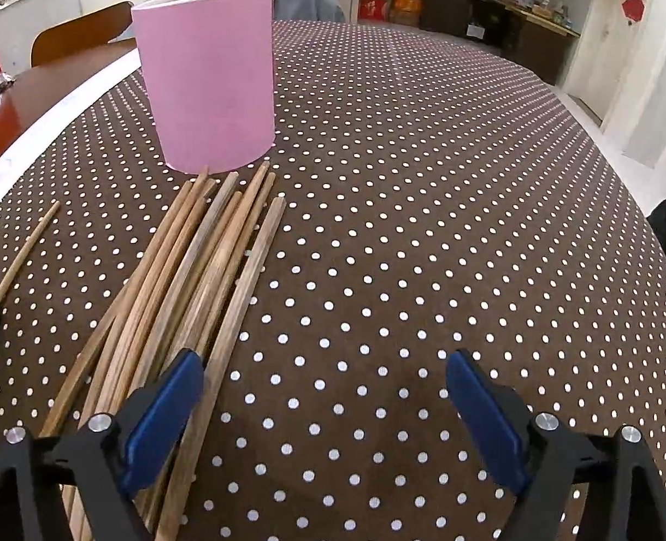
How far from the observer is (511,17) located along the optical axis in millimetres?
2564

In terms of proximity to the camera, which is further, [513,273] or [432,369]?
[513,273]

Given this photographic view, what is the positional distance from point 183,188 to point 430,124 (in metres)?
0.207

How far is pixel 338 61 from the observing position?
344 millimetres

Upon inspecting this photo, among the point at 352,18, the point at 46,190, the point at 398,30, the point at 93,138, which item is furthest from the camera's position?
the point at 352,18

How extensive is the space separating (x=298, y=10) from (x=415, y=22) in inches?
157.98

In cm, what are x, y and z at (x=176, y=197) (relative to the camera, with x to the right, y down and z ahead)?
(-9.5, -4.4, 18.7)

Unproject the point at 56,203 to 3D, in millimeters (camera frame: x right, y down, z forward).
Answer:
(-193, -46, 174)

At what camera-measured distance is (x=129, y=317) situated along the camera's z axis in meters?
0.129

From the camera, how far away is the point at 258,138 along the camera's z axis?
202 millimetres

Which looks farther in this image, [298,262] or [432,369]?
[298,262]

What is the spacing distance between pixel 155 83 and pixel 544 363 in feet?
0.829

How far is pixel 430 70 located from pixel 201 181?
0.328 metres

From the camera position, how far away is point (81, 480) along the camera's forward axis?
0.146 feet

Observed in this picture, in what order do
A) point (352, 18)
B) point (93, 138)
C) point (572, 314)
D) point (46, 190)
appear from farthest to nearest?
point (352, 18), point (93, 138), point (46, 190), point (572, 314)

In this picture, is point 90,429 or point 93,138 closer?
point 90,429

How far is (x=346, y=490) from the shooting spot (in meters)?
0.102

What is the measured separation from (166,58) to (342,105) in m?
0.169

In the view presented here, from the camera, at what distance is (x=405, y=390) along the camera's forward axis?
128 millimetres

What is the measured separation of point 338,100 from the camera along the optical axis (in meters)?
0.276

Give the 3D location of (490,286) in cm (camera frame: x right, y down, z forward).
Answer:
(8.2, 0.8, 16.3)

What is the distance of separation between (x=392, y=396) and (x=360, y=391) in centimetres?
1.3

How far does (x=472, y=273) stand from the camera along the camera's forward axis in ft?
0.549
